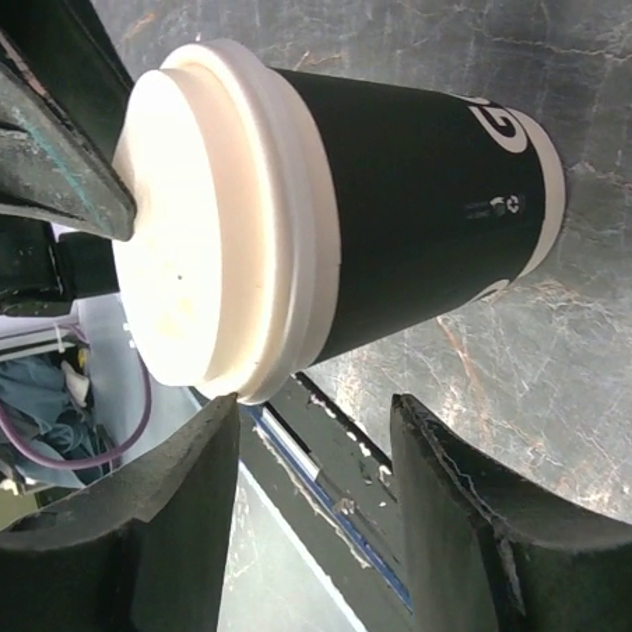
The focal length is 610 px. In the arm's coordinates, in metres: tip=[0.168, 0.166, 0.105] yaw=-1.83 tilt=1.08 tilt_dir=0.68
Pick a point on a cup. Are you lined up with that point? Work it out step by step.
Cup: pixel (354, 202)
Spot straight below the gripper: (564, 332)
Error right in the image: about 0.005 m, after correcting for the viewing angle (in raw pixels, the point is left of the landing spot)
Error up in the image: about 0.049 m
Image right, in the arm's axes = (cos(yaw), sin(yaw)) = (cos(-1.83), sin(-1.83)) = (-0.256, -0.967)
Image up, in the arm's axes = (-sin(yaw), cos(yaw)) = (0.967, -0.256)
Move = error right * image right + error up * image up = 0.005 * (-0.256, -0.967) + 0.049 * (0.967, -0.256) = (0.046, -0.017) m
Target = tip + move = (0.168, 0.166) + (0.046, -0.017) = (0.214, 0.149) m
Distance to move = sqrt(0.046^2 + (-0.017)^2) = 0.049 m
Lined up (within 0.02 m)? 0.049 >= 0.02, so no
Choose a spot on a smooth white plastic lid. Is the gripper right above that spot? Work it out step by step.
Smooth white plastic lid: pixel (230, 252)
Spot straight below the gripper: (564, 332)
Error right in the image: about 0.005 m, after correcting for the viewing angle (in raw pixels, the point is left of the landing spot)
Error up in the image: about 0.042 m
Image right, in the arm's axes = (cos(yaw), sin(yaw)) = (cos(-1.83), sin(-1.83)) = (-0.256, -0.967)
Image up, in the arm's axes = (-sin(yaw), cos(yaw)) = (0.967, -0.256)
Move = error right * image right + error up * image up = 0.005 * (-0.256, -0.967) + 0.042 * (0.967, -0.256) = (0.039, -0.016) m
Target = tip + move = (0.168, 0.166) + (0.039, -0.016) = (0.207, 0.150) m
Distance to move = sqrt(0.039^2 + (-0.016)^2) = 0.042 m
Lined up (within 0.02 m)? 0.042 >= 0.02, so no
